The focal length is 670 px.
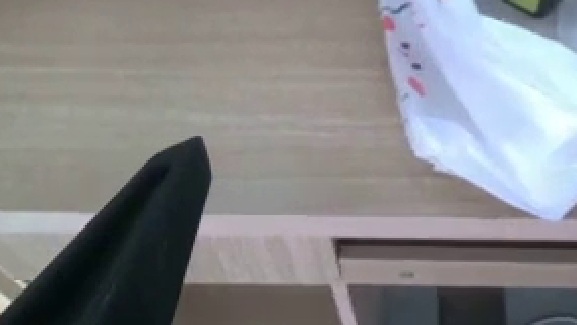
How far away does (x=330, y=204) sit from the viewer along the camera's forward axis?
448mm

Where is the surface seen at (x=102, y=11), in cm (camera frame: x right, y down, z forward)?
(-14.9, -12.3, 58.8)

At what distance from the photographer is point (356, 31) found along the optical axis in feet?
1.767

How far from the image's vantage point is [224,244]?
0.523 metres

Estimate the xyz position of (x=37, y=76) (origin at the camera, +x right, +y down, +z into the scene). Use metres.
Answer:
(-0.187, -0.065, 0.553)

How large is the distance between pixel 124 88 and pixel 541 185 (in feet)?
1.040

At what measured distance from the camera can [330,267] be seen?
0.543m

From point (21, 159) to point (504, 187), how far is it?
33.4cm

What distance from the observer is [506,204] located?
426mm

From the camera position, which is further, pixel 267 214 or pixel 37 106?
pixel 37 106

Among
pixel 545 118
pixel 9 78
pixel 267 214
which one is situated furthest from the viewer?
pixel 9 78

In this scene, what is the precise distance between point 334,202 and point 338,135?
0.184 feet

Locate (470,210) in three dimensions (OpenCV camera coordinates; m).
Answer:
(0.120, 0.032, 0.431)

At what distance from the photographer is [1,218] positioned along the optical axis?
48.9 cm

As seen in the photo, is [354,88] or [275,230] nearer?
[275,230]

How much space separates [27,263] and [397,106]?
1.078 feet

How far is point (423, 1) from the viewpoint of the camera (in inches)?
16.04

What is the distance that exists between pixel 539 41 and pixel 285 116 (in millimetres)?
207

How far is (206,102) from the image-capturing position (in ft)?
1.689

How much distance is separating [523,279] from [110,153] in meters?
0.328

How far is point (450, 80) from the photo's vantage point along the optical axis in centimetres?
41.8

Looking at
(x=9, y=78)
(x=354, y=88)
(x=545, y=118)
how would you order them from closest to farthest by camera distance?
(x=545, y=118)
(x=354, y=88)
(x=9, y=78)

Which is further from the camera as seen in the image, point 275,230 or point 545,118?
point 275,230
